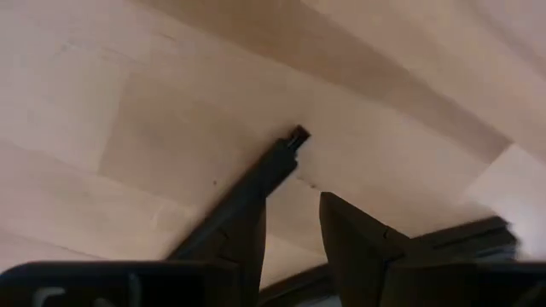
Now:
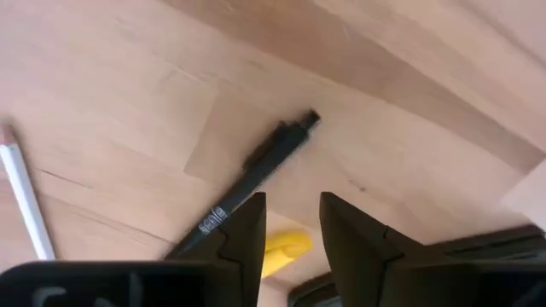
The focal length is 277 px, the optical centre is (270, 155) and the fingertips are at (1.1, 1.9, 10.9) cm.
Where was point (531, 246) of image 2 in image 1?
[497, 241]
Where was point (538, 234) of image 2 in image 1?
[502, 227]
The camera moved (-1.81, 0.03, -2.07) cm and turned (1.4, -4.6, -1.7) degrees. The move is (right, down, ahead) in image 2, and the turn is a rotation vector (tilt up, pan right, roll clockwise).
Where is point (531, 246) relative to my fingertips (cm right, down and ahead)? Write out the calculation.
Match in image 1: (497, 241)
Lens distortion: small
With the camera's turn undone = (497, 241) rotated by (-1.4, 4.6, 1.7) degrees = (536, 263)
Shift in y = 263 - 246 = 17 px
Pixels from centre = 263 - 155 = 108 px
Depth = (focal length × move down - pixels from centre × move ahead) / shift = (277 × 0.03 - 108 × (-2.07)) / 17 = (8.31 - (-223.56)) / 17 = 231.87 / 17 = 13.6 cm
Right of the camera ≈ 13.0 cm
Down from the camera ≈ 4.5 cm
From the fingertips = (right, down, depth) - fingertips = (13.0, 4.5, 13.6) - (1.1, 1.9, 10.9) = (11.9, 2.6, 2.7) cm
Between the fingers? no
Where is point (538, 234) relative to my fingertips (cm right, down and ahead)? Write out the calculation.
Match in image 1: (502, 227)
Lens distortion: small
With the camera's turn undone = (502, 227) rotated by (-1.4, 4.6, 1.7) degrees = (542, 248)
Shift in y = 248 - 234 = 14 px
Pixels from centre = 248 - 155 = 93 px
Depth = (focal length × move down - pixels from centre × move ahead) / shift = (277 × 0.03 - 93 × (-2.07)) / 14 = (8.31 - (-192.51)) / 14 = 200.82 / 14 = 14.3 cm
Right of the camera ≈ 14.0 cm
Down from the camera ≈ 4.1 cm
From the fingertips = (right, down, depth) - fingertips = (14.0, 4.1, 14.3) - (1.1, 1.9, 10.9) = (12.9, 2.2, 3.4) cm
Between the fingers? no
